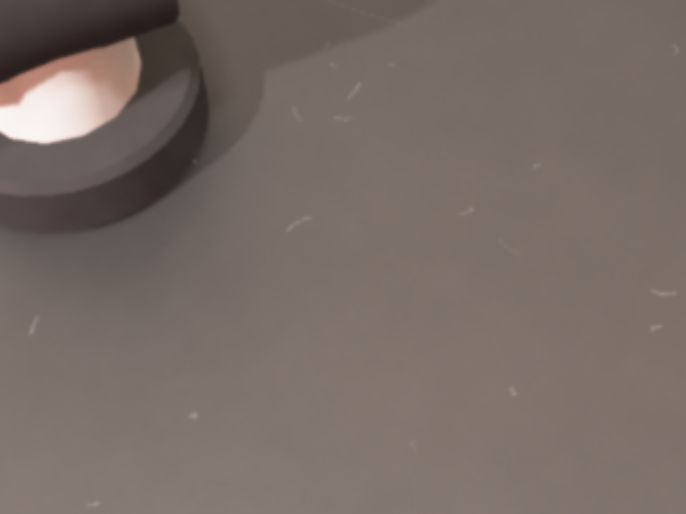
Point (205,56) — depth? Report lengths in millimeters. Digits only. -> 617
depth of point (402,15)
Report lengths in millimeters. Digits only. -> 625
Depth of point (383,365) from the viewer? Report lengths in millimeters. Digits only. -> 508
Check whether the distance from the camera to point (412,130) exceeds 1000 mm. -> no
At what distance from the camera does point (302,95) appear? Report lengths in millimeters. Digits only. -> 598
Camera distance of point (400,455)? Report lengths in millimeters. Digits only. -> 484
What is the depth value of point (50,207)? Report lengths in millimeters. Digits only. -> 538
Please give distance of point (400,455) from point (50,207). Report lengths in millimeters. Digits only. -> 190
